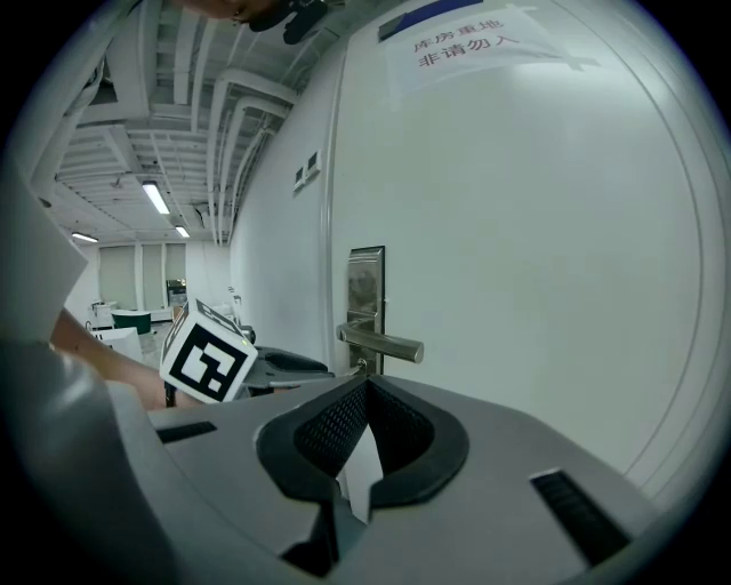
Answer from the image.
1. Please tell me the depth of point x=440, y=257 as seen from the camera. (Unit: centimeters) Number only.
20.0
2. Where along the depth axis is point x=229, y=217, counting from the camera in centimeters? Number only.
277.3
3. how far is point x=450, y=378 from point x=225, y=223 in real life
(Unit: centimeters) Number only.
443.8
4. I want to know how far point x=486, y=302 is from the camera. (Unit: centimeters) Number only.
16.8
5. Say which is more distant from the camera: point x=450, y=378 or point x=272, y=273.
point x=272, y=273
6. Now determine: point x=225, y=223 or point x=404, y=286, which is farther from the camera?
point x=225, y=223
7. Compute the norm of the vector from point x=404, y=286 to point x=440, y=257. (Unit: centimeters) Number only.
6.2
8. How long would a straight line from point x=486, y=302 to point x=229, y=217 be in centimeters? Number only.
420.0
